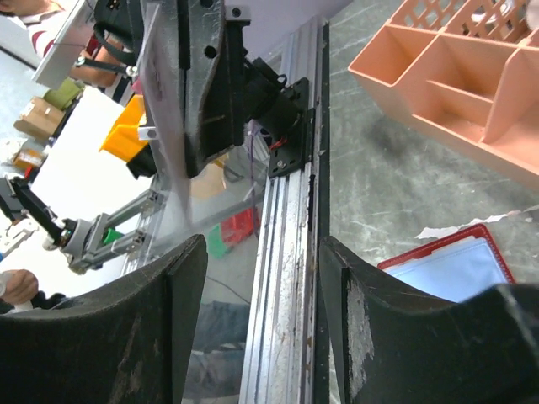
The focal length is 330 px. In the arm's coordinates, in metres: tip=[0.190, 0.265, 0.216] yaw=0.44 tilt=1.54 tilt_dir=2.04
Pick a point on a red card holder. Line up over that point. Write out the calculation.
Red card holder: pixel (477, 231)
Where the gripper would land: (440, 332)
Gap right in the image ~ 0.056 m
Gap up in the image ~ 0.072 m
Image right, in the arm's axes = (cos(yaw), sin(yaw)) = (cos(0.44), sin(0.44)) = (0.905, 0.426)
Image up, in the arm's axes = (-sin(yaw), cos(yaw)) = (-0.426, 0.905)
Move = gap right * image right + gap up * image up = 0.056 * (0.905, 0.426) + 0.072 * (-0.426, 0.905) = (0.020, 0.089) m
New position = tip + move = (0.190, 0.265) + (0.020, 0.089) = (0.210, 0.354) m
Length of the move = sqrt(0.020**2 + 0.089**2) = 0.091 m
Lined up before the move (within 0.02 m)? 0.091 >= 0.02, so no
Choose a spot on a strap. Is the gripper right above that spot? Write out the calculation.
Strap: pixel (99, 31)
Where the gripper would land: (440, 332)
Gap right in the image ~ -0.119 m
Gap up in the image ~ 0.212 m
Image right, in the arm's axes = (cos(yaw), sin(yaw)) = (cos(0.44), sin(0.44)) = (0.905, 0.426)
Image up, in the arm's axes = (-sin(yaw), cos(yaw)) = (-0.426, 0.905)
Move = gap right * image right + gap up * image up = -0.119 * (0.905, 0.426) + 0.212 * (-0.426, 0.905) = (-0.198, 0.141) m
New position = tip + move = (0.190, 0.265) + (-0.198, 0.141) = (-0.008, 0.406) m
Length of the move = sqrt((-0.198)**2 + 0.141**2) = 0.243 m
Lined up (within 0.02 m)? 0.243 >= 0.02, so no
